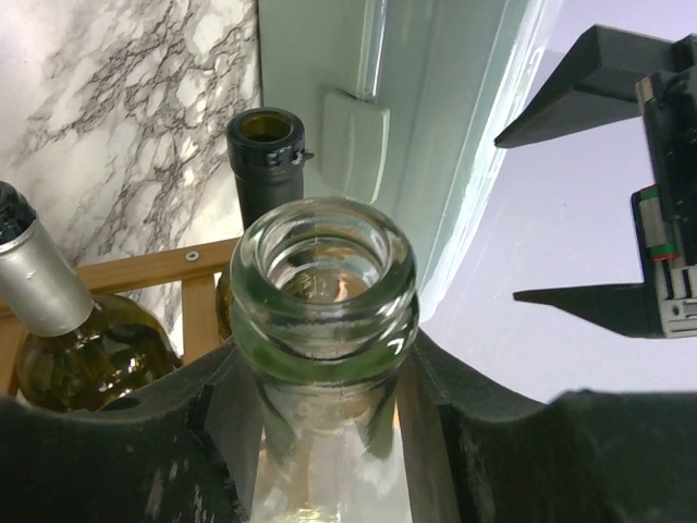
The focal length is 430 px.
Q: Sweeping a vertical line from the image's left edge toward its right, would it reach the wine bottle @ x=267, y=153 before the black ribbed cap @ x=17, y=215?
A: no
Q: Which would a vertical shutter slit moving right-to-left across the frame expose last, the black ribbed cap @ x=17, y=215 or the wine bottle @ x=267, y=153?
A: the black ribbed cap
